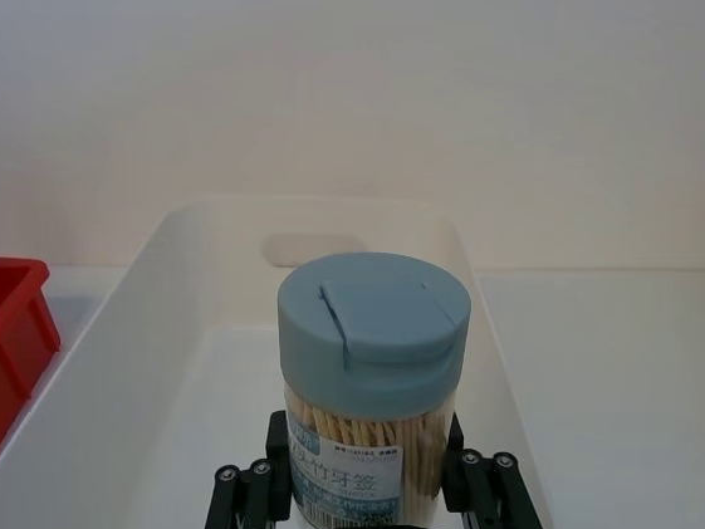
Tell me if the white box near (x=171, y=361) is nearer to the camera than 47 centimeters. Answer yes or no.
Yes

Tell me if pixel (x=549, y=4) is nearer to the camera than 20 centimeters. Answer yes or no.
No

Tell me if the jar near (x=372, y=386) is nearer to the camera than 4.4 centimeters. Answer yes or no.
No

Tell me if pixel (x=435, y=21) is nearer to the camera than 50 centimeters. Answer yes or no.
Yes

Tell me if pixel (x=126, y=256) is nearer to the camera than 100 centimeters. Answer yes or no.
Yes

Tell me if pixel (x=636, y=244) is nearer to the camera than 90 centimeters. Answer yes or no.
Yes

